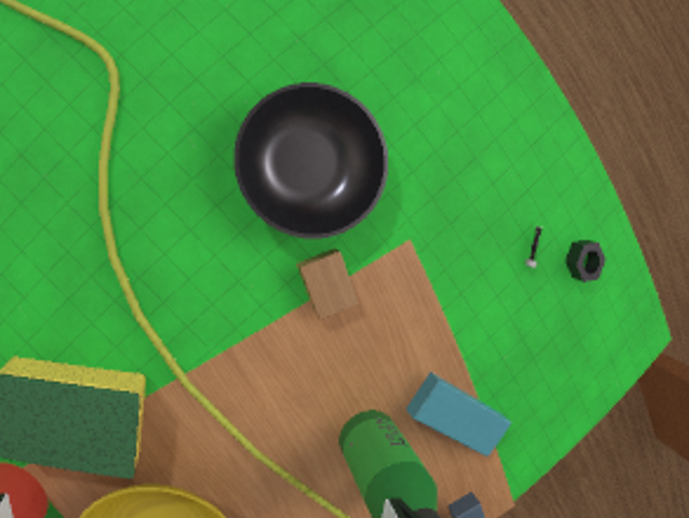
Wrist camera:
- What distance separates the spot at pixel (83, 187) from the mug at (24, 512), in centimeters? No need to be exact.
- About 26 centimeters.
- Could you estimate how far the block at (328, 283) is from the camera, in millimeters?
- About 354 millimeters.
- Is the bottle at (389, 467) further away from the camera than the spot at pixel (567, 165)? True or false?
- False.
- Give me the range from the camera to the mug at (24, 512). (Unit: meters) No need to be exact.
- About 0.29 meters.
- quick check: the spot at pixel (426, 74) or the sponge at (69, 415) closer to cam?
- The sponge at (69, 415).
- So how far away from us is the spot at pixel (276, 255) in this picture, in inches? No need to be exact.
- About 14 inches.
